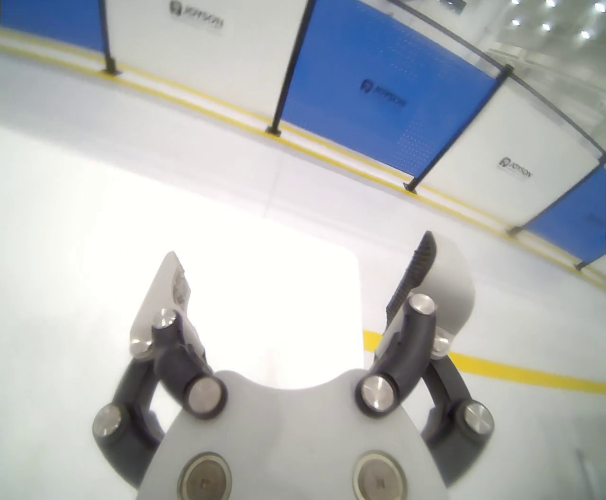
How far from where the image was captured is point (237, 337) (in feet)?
1.003

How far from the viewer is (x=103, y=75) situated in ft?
5.583

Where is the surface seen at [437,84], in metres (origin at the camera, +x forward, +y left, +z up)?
(1.614, -1.046, 1.183)

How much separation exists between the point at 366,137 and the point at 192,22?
1.579 metres

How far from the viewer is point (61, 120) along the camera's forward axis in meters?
1.311

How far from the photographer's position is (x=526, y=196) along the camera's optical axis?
7.151 feet

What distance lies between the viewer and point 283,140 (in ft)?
6.293

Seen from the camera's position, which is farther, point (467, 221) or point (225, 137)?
point (467, 221)

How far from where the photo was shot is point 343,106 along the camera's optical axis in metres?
1.809

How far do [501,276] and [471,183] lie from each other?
94.3cm

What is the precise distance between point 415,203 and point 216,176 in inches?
66.51

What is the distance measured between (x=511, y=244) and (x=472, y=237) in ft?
2.059

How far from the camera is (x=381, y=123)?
6.150ft

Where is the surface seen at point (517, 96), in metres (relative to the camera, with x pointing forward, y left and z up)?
(1.584, -1.697, 1.121)

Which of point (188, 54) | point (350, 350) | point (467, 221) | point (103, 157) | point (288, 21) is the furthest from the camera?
point (467, 221)

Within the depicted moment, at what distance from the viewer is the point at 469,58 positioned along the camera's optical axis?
1.488 meters

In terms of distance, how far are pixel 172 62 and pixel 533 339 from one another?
11.318 feet

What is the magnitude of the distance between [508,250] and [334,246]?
2.592 metres

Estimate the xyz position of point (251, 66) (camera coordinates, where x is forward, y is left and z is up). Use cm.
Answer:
(169.6, 35.2, 135.5)

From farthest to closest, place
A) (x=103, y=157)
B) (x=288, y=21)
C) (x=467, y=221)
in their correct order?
1. (x=467, y=221)
2. (x=288, y=21)
3. (x=103, y=157)

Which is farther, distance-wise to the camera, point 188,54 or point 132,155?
point 188,54

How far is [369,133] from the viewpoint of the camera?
1946 mm
